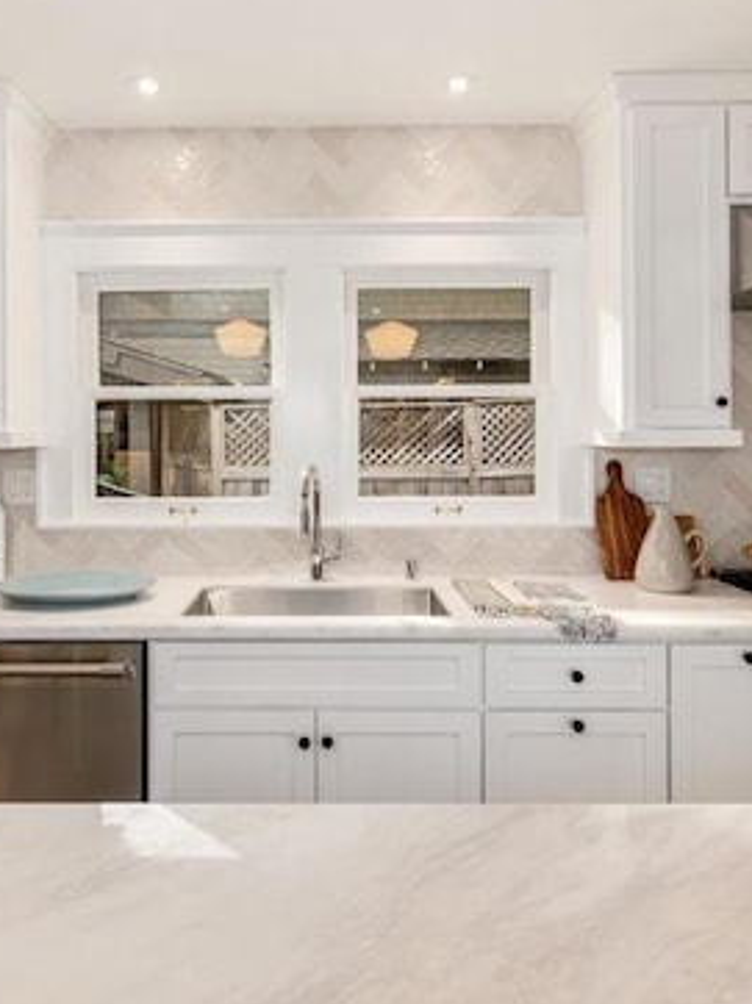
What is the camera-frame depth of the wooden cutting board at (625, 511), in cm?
300.4
